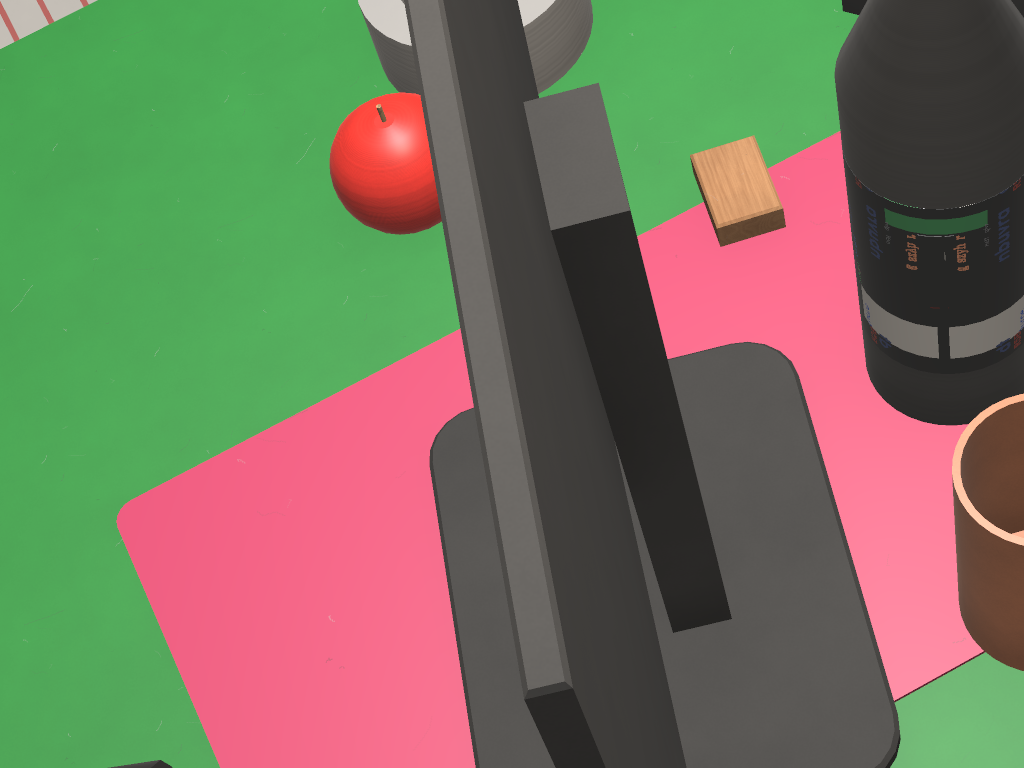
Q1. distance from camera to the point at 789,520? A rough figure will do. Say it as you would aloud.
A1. eighty-six centimetres

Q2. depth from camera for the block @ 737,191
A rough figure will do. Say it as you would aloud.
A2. ninety-five centimetres

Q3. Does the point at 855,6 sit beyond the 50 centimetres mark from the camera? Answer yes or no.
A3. yes

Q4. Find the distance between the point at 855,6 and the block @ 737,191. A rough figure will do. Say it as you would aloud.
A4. fourteen centimetres

